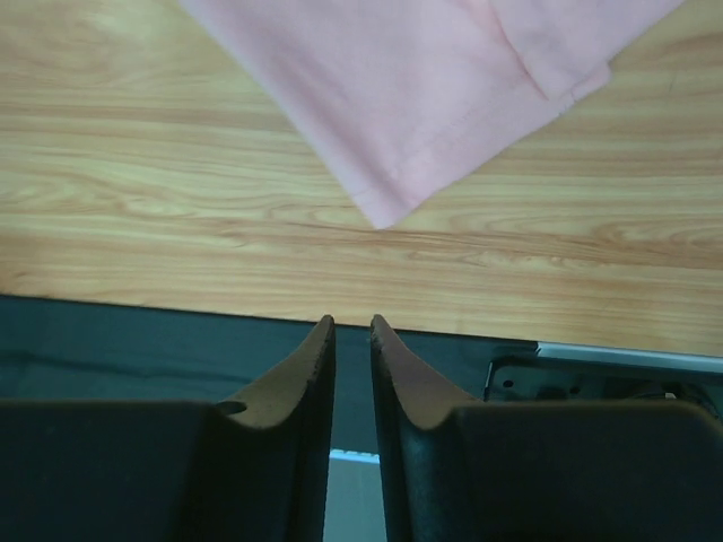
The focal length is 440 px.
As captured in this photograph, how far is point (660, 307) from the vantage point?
243mm

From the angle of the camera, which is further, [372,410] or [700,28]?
[372,410]

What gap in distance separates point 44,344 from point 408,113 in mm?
317

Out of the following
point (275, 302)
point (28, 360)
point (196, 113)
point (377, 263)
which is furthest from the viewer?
point (28, 360)

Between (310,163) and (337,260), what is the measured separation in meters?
0.06

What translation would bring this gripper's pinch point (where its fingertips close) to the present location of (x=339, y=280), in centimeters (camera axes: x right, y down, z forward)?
(-0.9, -1.3, 11.6)

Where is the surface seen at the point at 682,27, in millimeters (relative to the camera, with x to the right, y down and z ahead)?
(135, -100, 179)

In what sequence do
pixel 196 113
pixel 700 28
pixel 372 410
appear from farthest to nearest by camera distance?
pixel 372 410 > pixel 196 113 > pixel 700 28

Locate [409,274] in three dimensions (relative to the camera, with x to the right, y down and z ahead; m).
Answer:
(0.031, 0.003, 0.257)

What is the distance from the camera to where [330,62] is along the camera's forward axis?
205 millimetres

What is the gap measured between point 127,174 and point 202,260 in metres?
0.07

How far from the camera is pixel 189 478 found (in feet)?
0.10

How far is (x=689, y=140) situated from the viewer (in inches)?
7.85

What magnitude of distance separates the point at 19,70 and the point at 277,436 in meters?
0.28

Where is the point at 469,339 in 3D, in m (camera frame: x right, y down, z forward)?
(0.070, 0.044, 0.273)

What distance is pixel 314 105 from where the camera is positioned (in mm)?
216

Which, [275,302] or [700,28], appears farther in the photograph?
[275,302]

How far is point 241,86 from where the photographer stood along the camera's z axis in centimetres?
21.7

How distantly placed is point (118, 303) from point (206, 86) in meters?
0.17

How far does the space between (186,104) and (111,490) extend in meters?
0.23

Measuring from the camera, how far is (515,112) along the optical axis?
20.4 centimetres

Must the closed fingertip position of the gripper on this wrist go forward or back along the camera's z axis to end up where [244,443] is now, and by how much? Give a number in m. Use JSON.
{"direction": "back", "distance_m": 0.107}

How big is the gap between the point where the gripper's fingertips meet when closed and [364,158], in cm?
10.8

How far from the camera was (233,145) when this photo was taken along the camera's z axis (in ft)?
0.76

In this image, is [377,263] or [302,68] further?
[377,263]

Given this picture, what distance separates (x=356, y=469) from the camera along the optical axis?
1.127 ft

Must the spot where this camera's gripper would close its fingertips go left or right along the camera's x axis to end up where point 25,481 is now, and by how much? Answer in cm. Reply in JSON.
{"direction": "left", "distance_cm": 2.3}
